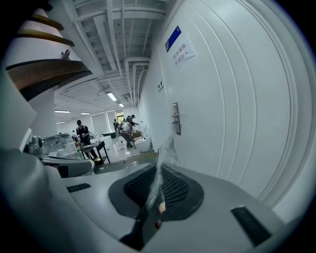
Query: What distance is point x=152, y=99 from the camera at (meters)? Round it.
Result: about 1.60 meters
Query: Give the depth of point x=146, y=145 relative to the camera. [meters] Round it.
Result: about 2.85 meters
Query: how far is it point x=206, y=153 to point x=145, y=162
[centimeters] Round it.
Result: about 157 centimeters
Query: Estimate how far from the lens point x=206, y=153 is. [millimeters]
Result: about 471 millimeters
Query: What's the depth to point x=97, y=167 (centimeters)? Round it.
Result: about 152 centimeters
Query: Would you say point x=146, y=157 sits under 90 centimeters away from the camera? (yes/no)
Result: no
